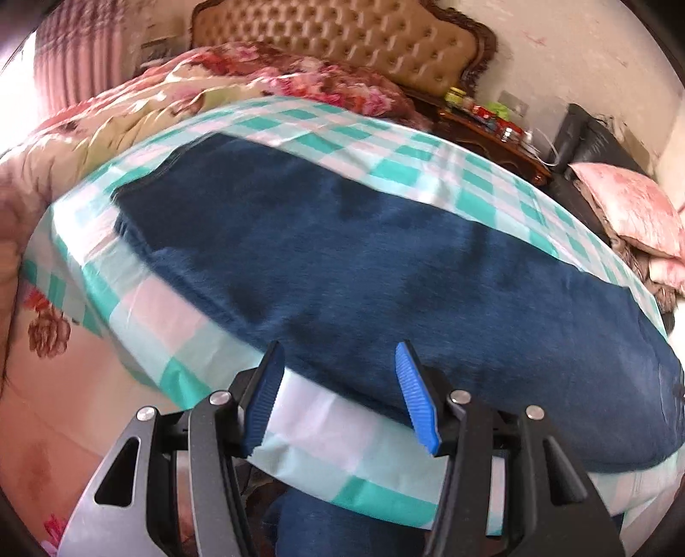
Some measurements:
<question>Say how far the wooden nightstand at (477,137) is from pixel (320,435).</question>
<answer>approximately 1.14m</answer>
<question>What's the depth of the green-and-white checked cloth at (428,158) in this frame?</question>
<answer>approximately 0.37m</answer>
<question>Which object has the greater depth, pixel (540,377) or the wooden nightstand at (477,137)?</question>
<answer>the wooden nightstand at (477,137)</answer>
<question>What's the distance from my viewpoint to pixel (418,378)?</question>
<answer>approximately 0.09m</answer>
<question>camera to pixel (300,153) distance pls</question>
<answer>approximately 0.30m</answer>
